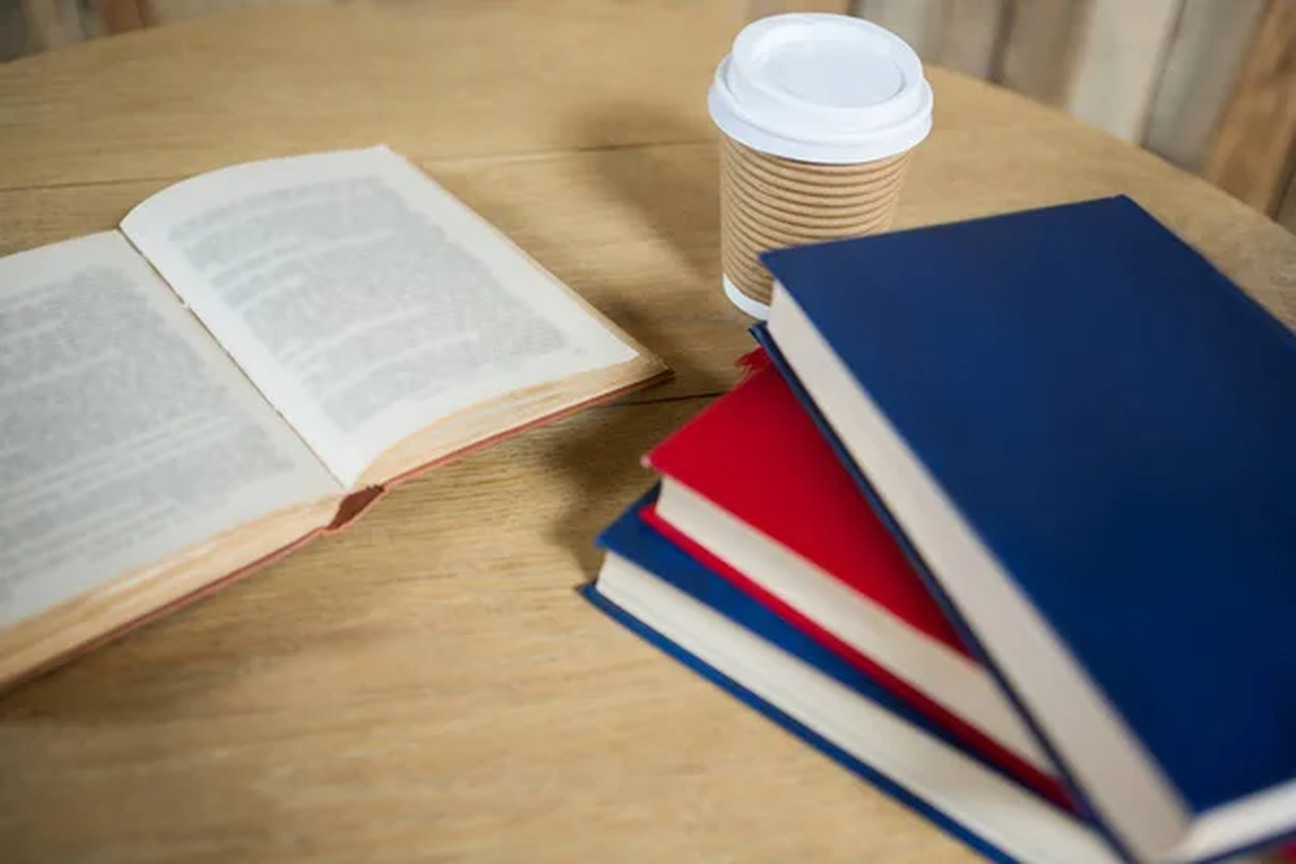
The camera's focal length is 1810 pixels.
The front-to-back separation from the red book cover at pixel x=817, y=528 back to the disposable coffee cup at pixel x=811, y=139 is 8.9 centimeters.
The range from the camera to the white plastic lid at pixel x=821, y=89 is 68.1 centimeters.
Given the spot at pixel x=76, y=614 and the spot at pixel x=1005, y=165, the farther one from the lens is the spot at pixel x=1005, y=165.
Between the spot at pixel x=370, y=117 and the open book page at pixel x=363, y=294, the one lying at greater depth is the spot at pixel x=370, y=117.
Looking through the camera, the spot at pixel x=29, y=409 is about 65.2 centimeters away.
